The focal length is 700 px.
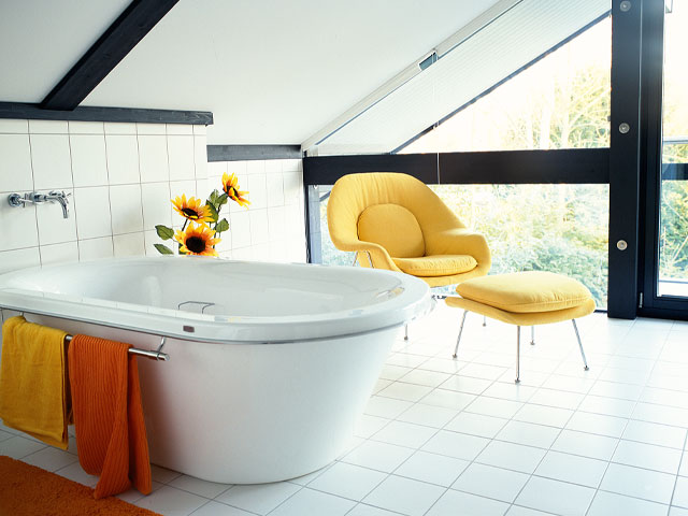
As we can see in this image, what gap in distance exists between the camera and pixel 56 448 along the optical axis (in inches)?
101

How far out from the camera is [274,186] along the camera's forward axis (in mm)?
4855

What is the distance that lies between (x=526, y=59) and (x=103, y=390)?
2991 millimetres

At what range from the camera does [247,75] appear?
144 inches

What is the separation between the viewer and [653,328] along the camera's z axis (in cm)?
375

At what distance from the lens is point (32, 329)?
2.39 meters

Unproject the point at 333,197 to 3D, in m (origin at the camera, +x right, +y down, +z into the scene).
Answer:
(-0.06, -0.33, 3.86)

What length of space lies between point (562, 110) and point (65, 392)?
118 inches

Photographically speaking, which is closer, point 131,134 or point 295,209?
point 131,134

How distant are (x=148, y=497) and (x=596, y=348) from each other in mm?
2269

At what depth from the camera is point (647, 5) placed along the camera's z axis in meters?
3.69

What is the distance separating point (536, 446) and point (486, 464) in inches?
9.1

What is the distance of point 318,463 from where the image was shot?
228 centimetres

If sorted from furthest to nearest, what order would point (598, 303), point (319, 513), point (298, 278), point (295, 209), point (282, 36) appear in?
point (295, 209) > point (598, 303) > point (282, 36) > point (298, 278) > point (319, 513)

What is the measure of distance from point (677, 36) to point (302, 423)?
2929 millimetres

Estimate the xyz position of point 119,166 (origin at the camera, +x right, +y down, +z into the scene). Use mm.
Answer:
(-1117, -458, 3496)

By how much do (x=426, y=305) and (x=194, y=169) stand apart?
7.02 feet

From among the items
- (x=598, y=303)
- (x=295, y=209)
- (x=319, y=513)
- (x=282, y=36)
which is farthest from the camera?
(x=295, y=209)

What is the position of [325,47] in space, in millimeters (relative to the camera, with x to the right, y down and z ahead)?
(-98, -1096, 3658)

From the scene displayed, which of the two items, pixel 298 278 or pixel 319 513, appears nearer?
pixel 319 513

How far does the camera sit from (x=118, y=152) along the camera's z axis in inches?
137

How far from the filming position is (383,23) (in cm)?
367
